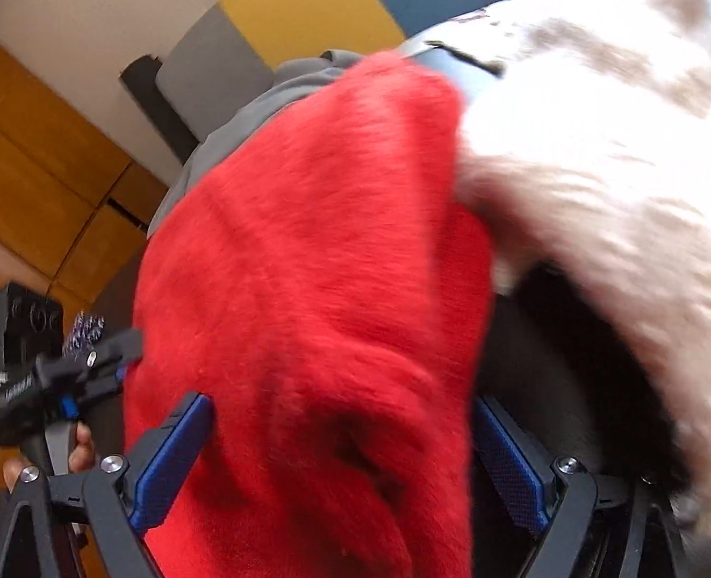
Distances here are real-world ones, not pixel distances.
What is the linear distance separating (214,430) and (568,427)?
0.15 metres

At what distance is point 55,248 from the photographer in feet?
2.70

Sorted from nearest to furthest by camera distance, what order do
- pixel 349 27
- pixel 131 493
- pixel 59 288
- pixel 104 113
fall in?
1. pixel 131 493
2. pixel 349 27
3. pixel 59 288
4. pixel 104 113

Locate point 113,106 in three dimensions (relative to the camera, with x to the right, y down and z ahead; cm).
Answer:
(-108.6, -85.2, 103.1)

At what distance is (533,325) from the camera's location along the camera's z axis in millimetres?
151

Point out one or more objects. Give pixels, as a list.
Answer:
- cream knit garment [617,137]
- red sweater [316,266]

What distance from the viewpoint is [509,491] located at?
3.10 inches

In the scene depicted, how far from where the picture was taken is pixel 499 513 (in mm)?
111

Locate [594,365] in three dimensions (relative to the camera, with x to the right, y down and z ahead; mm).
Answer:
(113, 35, 122)

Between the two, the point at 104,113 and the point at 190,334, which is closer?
the point at 190,334

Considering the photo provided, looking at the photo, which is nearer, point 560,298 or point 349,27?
point 560,298

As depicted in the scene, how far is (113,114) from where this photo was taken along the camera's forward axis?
1.07 metres

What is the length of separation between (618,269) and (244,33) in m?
1.07

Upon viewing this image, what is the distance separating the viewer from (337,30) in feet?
2.31

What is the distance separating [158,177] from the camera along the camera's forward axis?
1369 mm

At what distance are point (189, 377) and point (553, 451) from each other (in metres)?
0.16

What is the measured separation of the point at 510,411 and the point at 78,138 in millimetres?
1705

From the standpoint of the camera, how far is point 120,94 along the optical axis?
0.99 m
